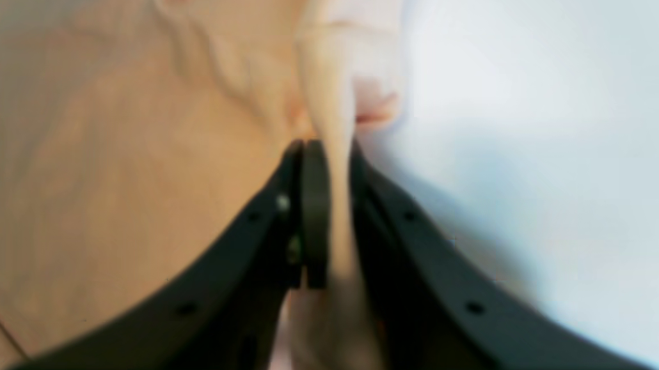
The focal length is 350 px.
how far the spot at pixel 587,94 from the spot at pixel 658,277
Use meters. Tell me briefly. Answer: From the spot at pixel 587,94 to the spot at pixel 658,277 it is 0.064 m.
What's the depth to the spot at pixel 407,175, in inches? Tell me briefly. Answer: Measured from the camera, the spot at pixel 407,175 is 5.6 in away.
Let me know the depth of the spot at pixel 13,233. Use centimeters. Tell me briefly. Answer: From where the picture was taken, the spot at pixel 13,233 is about 20.1 cm away.
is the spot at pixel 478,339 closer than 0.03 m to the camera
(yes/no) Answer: no
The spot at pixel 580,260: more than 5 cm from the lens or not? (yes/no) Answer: yes
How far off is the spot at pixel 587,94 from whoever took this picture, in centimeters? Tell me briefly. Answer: The depth of the spot at pixel 587,94 is 11.9 cm.
